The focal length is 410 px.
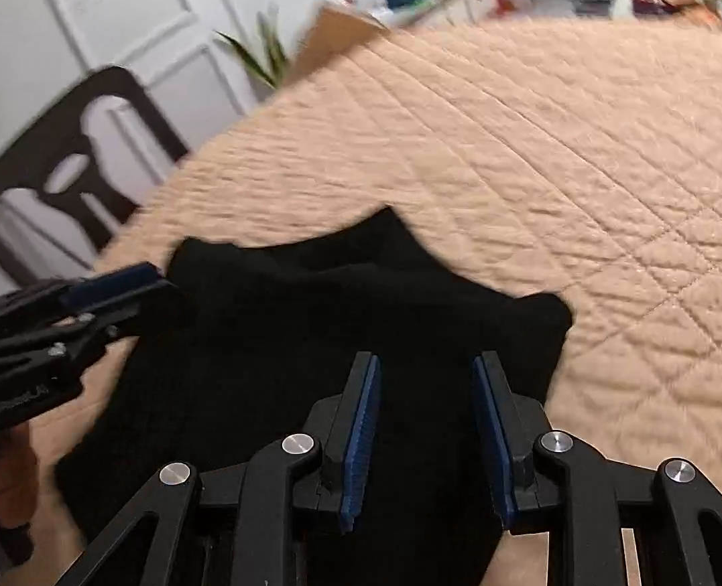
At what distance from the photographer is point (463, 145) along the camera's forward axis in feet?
0.80

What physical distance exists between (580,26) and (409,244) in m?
0.34

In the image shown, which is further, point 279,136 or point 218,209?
point 279,136

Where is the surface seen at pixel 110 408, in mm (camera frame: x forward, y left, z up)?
(197, 144, -67)

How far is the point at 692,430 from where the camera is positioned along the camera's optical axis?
0.10 metres

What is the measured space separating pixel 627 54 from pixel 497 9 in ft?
9.01

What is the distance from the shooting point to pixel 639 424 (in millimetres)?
111

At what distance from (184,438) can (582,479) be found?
0.532 feet

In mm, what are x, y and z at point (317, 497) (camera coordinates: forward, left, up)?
(72, 9, -39)

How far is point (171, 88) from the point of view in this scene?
1.26 m

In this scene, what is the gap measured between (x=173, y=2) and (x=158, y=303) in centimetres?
152.9

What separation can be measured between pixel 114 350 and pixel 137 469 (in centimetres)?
11.3

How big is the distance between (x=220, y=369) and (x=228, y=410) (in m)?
0.02

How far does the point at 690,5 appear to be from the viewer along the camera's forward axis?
2.585ft

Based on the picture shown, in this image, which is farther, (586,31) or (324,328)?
(586,31)

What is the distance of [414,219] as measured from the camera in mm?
217

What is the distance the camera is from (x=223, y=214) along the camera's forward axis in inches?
11.96

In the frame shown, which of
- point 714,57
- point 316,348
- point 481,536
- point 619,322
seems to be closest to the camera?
point 481,536

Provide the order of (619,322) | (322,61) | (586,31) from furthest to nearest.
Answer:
(322,61) > (586,31) > (619,322)

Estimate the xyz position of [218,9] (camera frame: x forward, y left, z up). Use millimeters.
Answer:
(1270, 605, 1074)

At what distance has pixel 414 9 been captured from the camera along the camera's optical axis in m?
1.67

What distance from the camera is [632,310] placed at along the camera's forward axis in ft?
0.45
